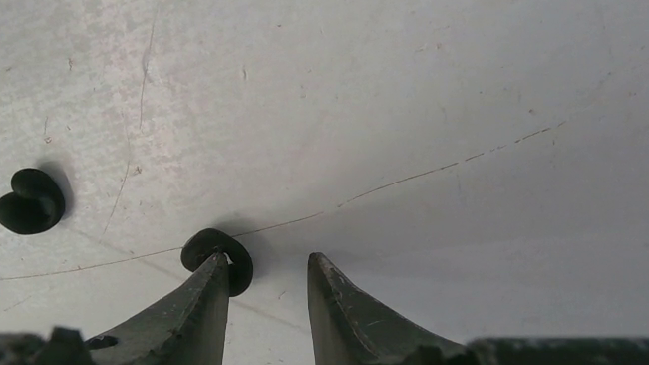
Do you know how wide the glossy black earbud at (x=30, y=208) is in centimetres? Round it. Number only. 2
